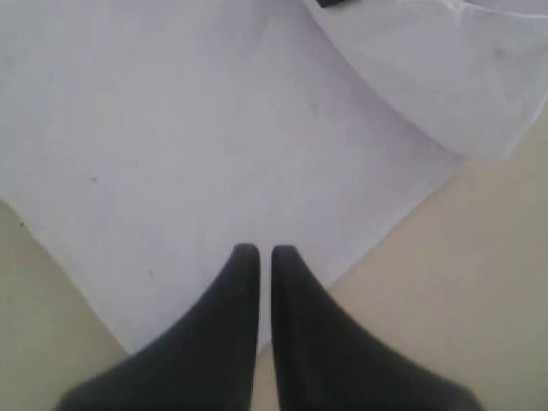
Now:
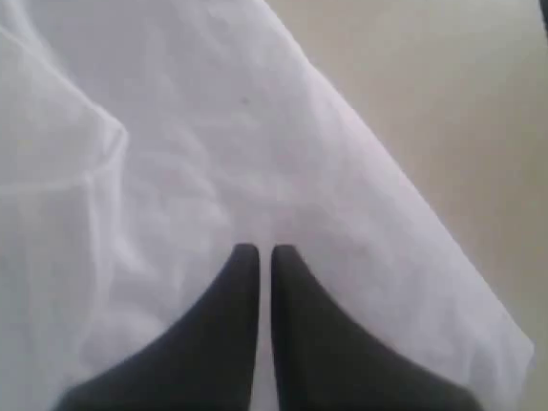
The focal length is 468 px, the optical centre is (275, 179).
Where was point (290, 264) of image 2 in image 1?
on the gripper
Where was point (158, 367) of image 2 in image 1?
on the gripper
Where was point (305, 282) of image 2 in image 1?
on the gripper
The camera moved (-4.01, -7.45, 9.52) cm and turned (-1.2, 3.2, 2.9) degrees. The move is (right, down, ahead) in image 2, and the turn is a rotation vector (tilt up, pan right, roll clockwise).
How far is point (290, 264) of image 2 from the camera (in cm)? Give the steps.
In image 1: it moves with the camera, so can't triangulate
Depth ≈ 10.2 cm
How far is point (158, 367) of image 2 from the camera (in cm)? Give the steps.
In image 1: it moves with the camera, so can't triangulate
Depth ≈ 6.5 cm
